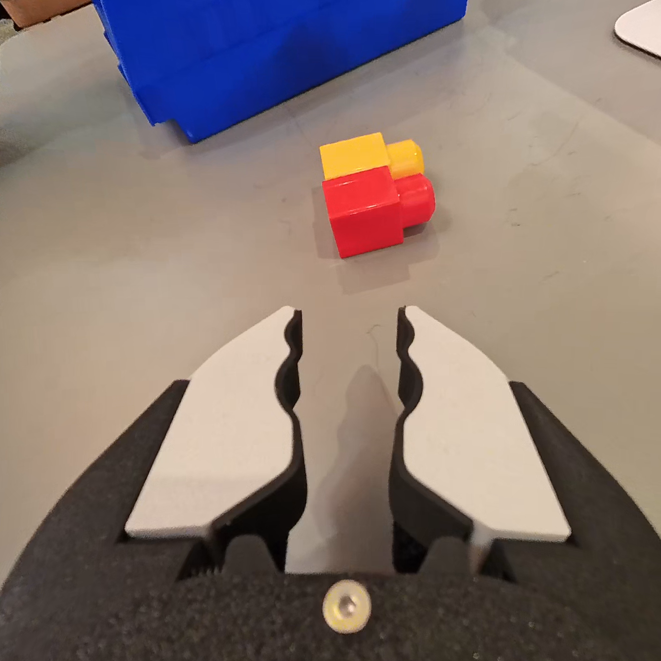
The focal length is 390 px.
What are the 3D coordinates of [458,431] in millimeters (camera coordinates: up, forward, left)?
(-21, 78, -27)

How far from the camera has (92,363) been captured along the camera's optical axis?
228 millimetres

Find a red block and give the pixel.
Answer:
(362,211)

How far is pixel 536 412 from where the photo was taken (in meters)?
0.08

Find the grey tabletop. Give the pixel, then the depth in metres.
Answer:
(588, 278), 0.187 metres

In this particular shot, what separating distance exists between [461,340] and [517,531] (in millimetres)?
55

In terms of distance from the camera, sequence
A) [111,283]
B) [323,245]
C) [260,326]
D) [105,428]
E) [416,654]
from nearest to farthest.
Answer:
[416,654], [260,326], [105,428], [323,245], [111,283]

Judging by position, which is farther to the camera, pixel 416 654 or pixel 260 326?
pixel 260 326

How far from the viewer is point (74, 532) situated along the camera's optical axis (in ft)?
0.20

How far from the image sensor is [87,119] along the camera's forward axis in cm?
38.6

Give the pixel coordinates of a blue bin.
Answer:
(290, 5)

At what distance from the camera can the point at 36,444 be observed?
20.7 centimetres

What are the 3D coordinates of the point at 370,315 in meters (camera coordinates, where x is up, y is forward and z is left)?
(0.008, 0.205, -0.022)

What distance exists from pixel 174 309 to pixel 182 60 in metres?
0.17

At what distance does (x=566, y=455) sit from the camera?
0.234 ft

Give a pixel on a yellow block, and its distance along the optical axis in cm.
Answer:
(352, 156), 22.5 cm

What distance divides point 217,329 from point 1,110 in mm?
422

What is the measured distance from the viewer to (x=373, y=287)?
0.21m

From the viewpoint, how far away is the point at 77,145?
36.3 centimetres
